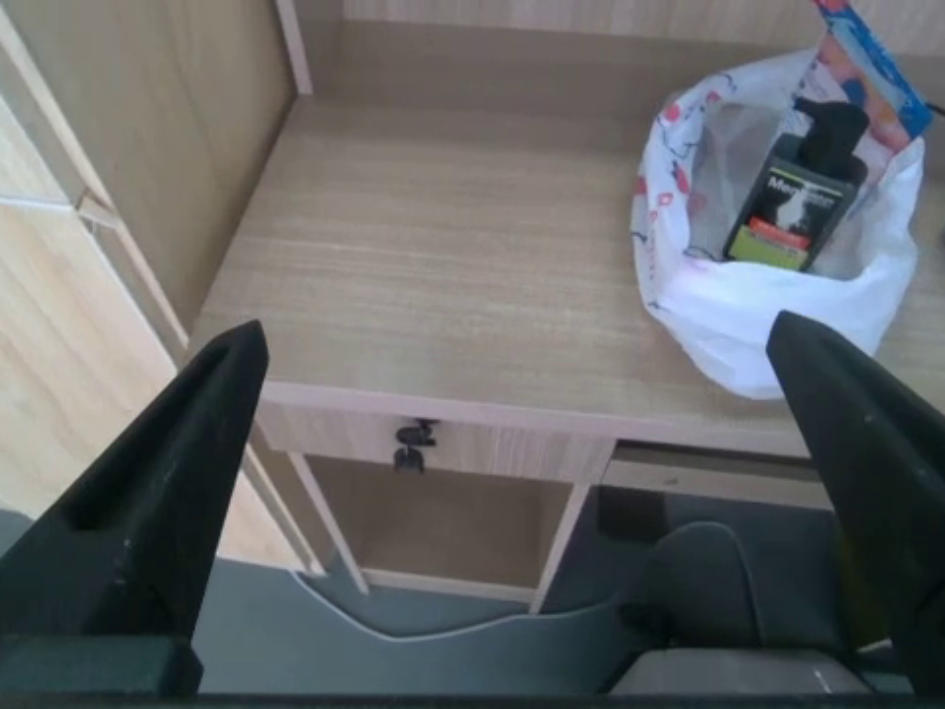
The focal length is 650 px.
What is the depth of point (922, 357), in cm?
47.4
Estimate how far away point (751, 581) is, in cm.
108.0
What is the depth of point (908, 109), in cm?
41.5
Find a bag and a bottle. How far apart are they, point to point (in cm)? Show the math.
Bag: at (719, 302), depth ≈ 40.3 cm
Bottle: at (812, 178), depth ≈ 43.4 cm
Difference across the image ≈ 11.4 cm
Depth difference = 43.4 − 40.3 = 3.1 cm
Total distance = √(difference across the image² + depth difference²) = √(11.4² + 3.1²) = 11.8 cm
